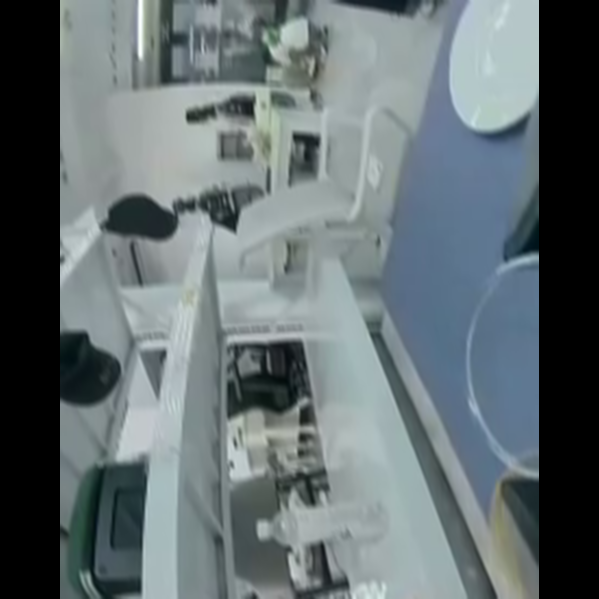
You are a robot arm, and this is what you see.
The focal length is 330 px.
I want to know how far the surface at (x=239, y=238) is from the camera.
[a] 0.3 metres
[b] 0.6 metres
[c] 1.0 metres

[c] 1.0 metres

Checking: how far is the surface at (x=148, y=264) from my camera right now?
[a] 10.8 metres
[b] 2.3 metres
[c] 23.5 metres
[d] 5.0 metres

[d] 5.0 metres

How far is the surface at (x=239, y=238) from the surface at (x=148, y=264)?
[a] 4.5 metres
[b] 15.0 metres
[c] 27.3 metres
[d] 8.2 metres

[a] 4.5 metres

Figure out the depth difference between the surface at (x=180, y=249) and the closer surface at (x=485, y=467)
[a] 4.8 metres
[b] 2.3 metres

[a] 4.8 metres

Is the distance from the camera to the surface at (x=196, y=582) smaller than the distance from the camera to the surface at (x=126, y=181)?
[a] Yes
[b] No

[a] Yes

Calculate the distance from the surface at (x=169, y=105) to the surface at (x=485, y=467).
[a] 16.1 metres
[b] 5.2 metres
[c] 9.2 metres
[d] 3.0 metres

[b] 5.2 metres

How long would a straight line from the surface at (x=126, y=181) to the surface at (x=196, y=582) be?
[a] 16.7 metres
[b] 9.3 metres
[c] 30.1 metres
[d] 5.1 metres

[d] 5.1 metres

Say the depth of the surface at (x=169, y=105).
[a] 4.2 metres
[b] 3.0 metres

[a] 4.2 metres

